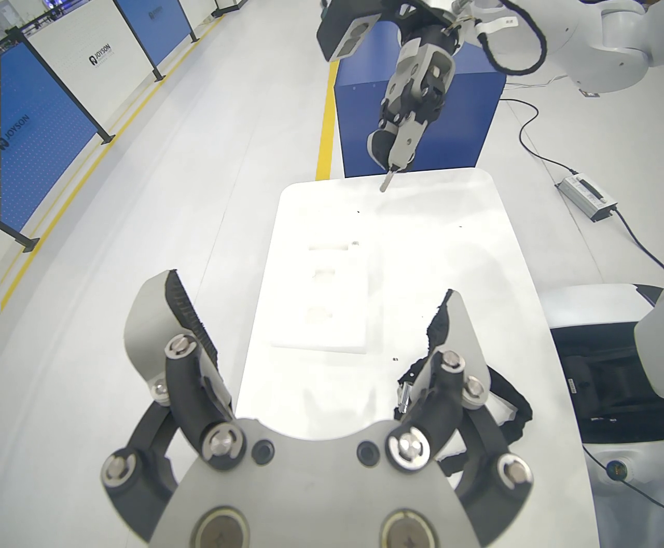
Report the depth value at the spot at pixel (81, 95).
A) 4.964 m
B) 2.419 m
B)

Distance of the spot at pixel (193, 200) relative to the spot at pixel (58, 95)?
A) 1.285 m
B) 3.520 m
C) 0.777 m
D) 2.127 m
D)

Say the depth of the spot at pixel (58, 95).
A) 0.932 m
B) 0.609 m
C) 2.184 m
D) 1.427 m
C)

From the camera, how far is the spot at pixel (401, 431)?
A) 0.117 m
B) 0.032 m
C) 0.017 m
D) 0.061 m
D)

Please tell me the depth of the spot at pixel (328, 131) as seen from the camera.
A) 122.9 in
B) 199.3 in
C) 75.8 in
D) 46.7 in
C)

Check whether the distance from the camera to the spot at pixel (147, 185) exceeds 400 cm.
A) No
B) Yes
A)

